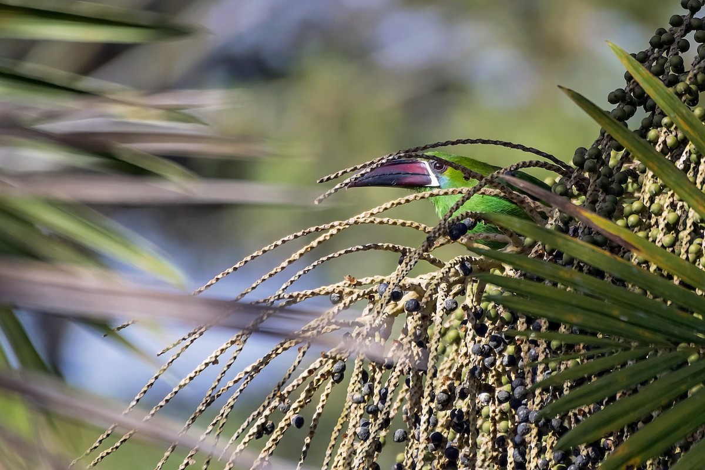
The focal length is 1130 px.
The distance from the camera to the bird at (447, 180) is 100.2 centimetres.
